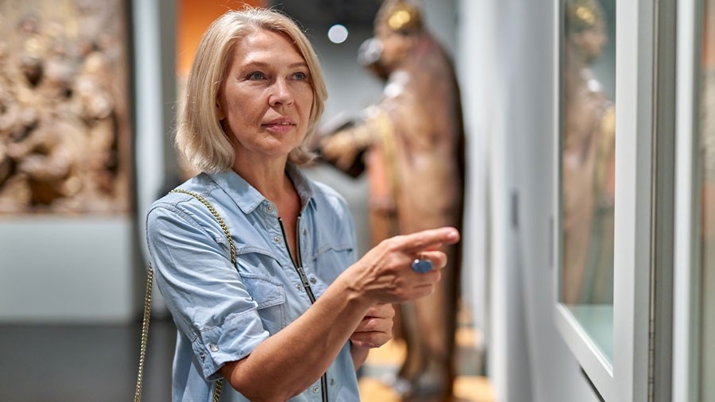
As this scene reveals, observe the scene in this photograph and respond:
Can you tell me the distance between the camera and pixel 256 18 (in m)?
1.16

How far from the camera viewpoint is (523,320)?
7.80 ft

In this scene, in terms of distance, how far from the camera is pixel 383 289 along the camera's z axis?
91cm

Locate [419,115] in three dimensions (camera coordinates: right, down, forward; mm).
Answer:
(288, -400, 3473)

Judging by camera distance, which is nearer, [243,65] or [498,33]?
[243,65]

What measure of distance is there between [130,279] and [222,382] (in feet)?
14.9

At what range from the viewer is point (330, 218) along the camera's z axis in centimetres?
134

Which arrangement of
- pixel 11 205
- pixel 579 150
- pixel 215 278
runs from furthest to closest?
pixel 11 205, pixel 579 150, pixel 215 278

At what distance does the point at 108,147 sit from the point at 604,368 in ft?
15.5

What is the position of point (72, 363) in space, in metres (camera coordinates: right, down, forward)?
(-1.66, 0.95, 4.32)

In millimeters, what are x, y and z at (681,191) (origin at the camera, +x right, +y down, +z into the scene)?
(411, -13, 942)

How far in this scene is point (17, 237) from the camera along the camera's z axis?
5.35 meters

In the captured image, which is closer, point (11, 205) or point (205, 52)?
point (205, 52)

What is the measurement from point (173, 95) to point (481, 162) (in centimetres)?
246

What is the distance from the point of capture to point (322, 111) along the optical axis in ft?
4.19

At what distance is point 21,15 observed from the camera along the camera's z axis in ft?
16.9

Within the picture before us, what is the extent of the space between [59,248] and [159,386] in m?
2.08

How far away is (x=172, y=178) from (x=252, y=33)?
408cm

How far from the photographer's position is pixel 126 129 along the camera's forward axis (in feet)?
17.6

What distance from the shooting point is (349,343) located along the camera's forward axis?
1311 mm

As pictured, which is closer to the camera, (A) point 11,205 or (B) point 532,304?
(B) point 532,304

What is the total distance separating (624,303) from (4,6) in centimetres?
516

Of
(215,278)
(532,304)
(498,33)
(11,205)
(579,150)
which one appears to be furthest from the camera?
(11,205)
